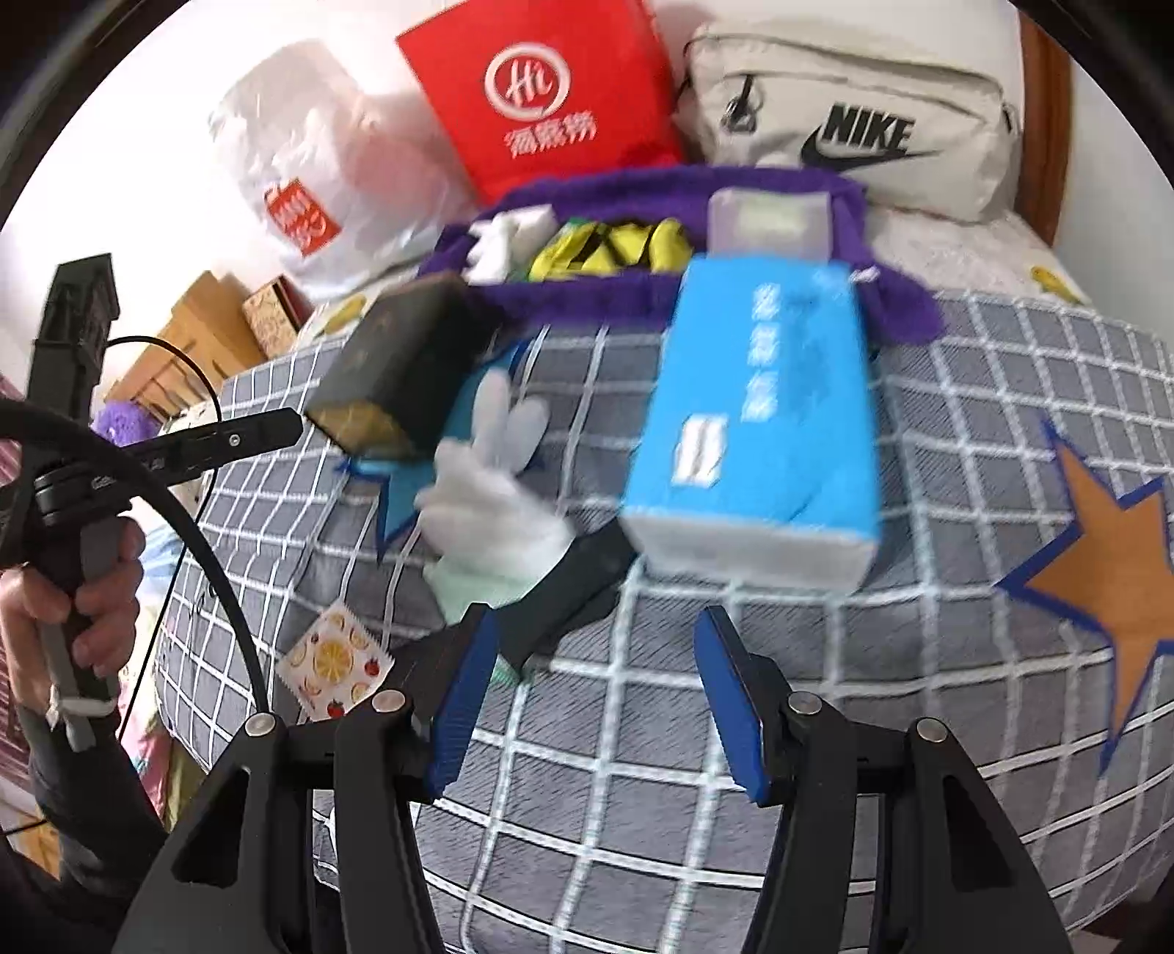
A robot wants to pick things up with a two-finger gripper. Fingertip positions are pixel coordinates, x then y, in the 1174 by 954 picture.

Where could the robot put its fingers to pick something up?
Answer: [[409, 537], [547, 478]]

